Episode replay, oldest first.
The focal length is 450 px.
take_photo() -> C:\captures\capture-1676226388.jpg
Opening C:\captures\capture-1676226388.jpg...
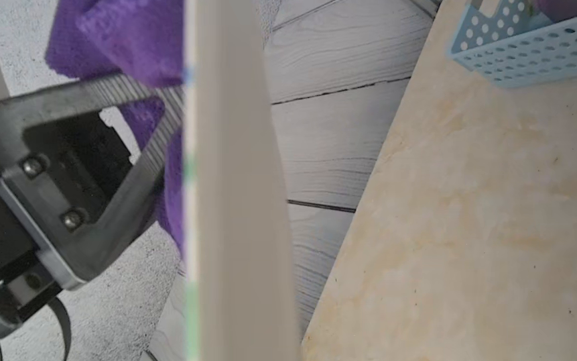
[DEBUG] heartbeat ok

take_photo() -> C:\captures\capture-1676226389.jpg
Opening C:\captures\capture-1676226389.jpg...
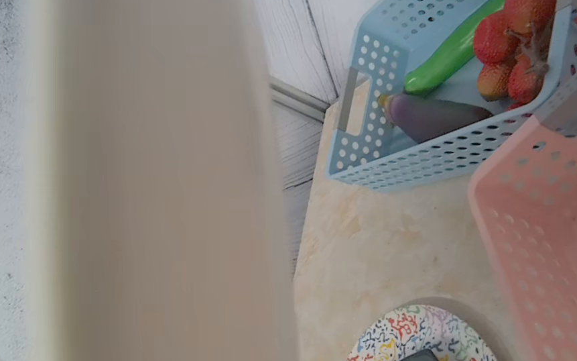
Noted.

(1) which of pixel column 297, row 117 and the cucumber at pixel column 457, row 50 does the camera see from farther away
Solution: pixel column 297, row 117
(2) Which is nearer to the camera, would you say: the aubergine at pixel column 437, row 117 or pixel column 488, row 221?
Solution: pixel column 488, row 221
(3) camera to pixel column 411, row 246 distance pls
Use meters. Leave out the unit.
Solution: 0.497
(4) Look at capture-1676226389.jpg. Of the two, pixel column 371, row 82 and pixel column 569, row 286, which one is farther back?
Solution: pixel column 371, row 82
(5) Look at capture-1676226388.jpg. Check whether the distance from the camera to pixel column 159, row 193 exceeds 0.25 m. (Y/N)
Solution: N.
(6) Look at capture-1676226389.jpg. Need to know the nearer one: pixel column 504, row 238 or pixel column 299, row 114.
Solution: pixel column 504, row 238
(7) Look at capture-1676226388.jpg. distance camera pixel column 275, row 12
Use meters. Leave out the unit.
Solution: 0.703
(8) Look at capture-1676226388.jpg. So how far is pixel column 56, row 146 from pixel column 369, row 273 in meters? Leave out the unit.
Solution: 0.499
